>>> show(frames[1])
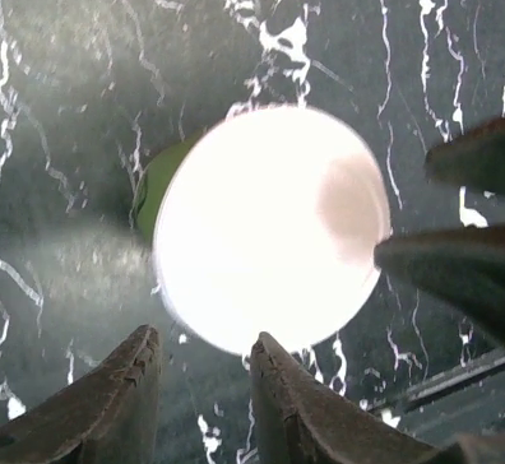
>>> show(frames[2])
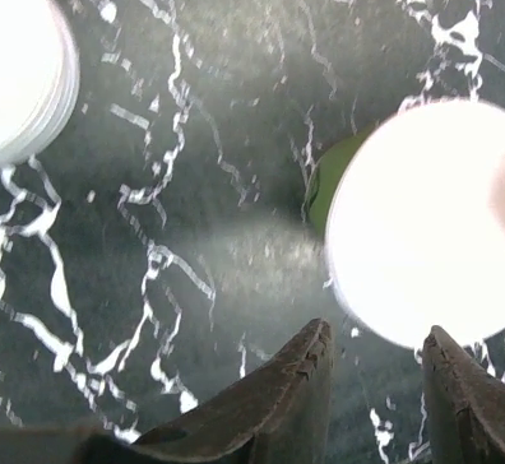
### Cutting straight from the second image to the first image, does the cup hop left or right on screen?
left

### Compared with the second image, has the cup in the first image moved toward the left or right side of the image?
left

